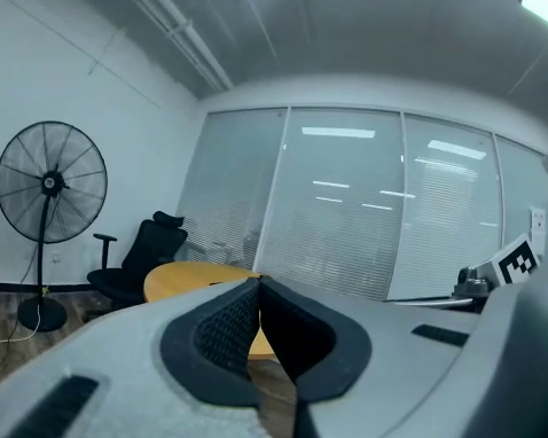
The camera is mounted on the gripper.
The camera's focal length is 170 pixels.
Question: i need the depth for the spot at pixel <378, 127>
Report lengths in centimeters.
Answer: Roughly 127.5 cm

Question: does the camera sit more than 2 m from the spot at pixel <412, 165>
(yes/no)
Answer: No

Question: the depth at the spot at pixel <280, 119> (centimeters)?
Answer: Roughly 152.6 cm

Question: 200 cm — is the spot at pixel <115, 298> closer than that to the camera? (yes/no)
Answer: Yes

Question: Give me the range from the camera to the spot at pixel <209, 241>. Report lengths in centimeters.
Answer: Roughly 161.7 cm

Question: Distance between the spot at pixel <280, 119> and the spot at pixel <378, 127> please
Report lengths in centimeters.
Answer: Roughly 91.0 cm

